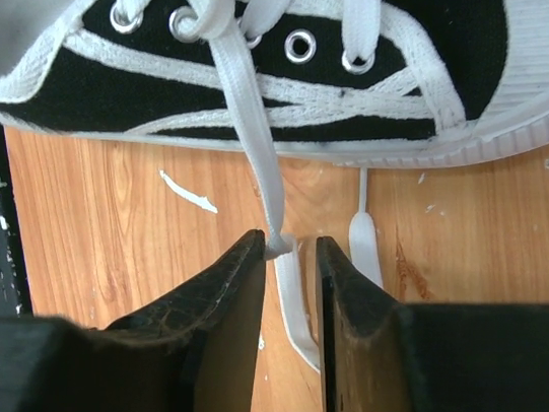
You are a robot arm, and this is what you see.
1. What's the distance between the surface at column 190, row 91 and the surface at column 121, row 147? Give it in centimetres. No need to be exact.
approximately 10 cm
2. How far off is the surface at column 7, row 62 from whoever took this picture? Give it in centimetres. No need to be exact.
approximately 16 cm
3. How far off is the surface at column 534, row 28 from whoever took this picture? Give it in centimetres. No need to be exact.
approximately 10 cm
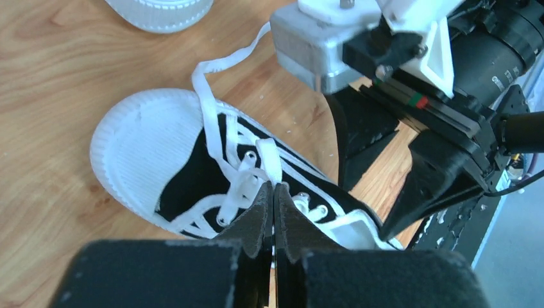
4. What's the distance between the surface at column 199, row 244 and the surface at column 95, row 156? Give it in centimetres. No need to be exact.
approximately 15 cm
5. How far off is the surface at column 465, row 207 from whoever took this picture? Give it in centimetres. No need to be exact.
approximately 40 cm
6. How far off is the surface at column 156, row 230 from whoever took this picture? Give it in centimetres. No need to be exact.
approximately 20 cm
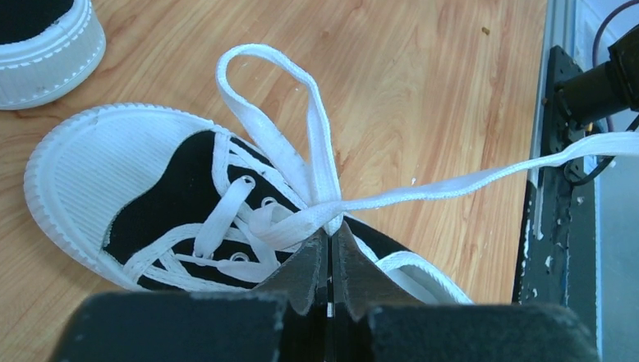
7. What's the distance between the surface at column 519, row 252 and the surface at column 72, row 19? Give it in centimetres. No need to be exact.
approximately 38 cm
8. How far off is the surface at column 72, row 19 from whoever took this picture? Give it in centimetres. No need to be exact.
approximately 16 cm
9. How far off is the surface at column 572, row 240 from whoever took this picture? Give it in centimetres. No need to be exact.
approximately 38 cm
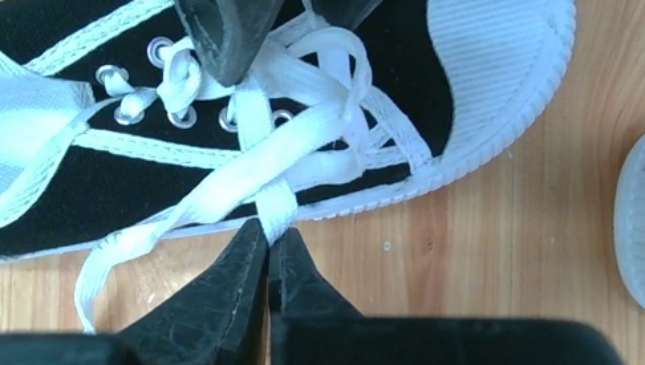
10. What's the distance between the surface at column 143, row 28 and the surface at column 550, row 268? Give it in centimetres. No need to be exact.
approximately 17 cm
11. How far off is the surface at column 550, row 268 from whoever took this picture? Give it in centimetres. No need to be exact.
approximately 22 cm
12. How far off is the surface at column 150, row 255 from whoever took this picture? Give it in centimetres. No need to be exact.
approximately 22 cm
